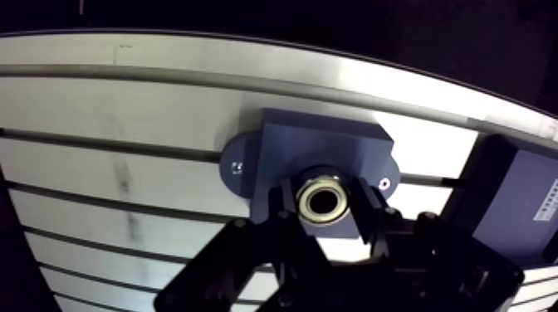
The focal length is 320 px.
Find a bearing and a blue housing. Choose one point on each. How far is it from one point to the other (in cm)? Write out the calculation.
Bearing: pixel (320, 202), depth ≈ 17.7 cm
Blue housing: pixel (315, 145), depth ≈ 17.0 cm
Gap in the image plane ≈ 3.2 cm
Depth gap = 17.7 − 17.0 = 0.7 cm
Straight-line distance = √(gap in the image plane² + depth gap²) = √(3.2² + 0.7²) = 3.3 cm
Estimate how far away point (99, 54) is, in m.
0.164
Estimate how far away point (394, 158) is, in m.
0.198
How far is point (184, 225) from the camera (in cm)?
22.8
